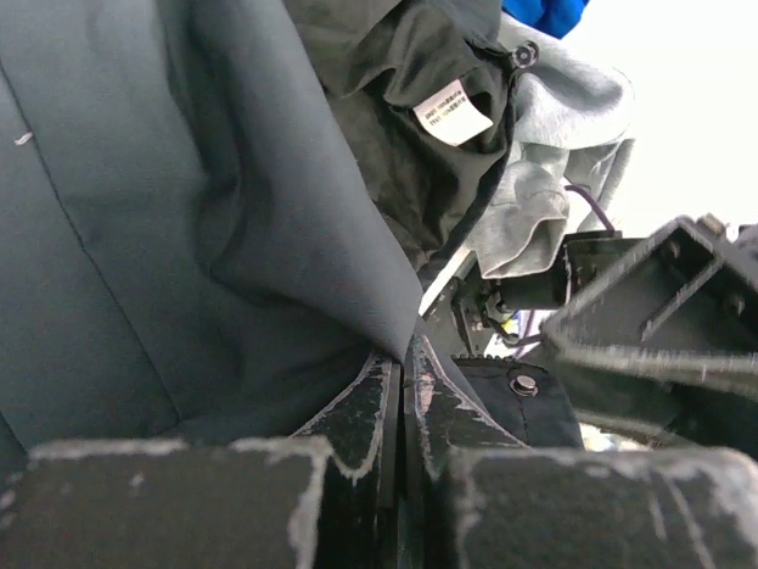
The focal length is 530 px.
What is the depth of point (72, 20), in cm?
14.5
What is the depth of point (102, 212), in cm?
15.4
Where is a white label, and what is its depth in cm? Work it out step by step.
Pixel: (450, 118)
Edges: (435, 93), (467, 139)
Span in pixels = √((467 − 435)² + (139 − 93)²) = 56 px
Real span ≈ 3.6 cm
Depth = focal length × real span / span in pixels = 530 × 3.6 / 56 = 34.1 cm
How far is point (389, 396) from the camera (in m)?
0.098
